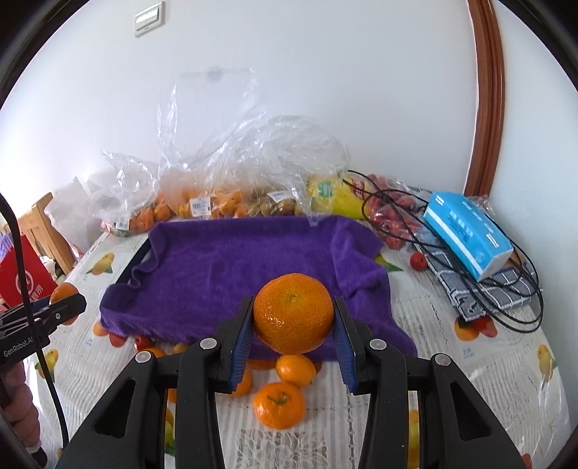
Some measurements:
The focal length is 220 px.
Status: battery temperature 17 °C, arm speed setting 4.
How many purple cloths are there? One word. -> One
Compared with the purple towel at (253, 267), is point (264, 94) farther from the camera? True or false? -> true
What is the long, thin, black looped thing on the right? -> A cable
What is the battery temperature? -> The battery temperature is 17 °C.
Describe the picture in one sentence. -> A gripper holds an orange fruit above a table with a purple cloth, more fruit, clear plastic bags and a blue packet.
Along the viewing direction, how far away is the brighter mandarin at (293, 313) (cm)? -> 9.7cm
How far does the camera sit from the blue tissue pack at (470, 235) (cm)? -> 24.6cm
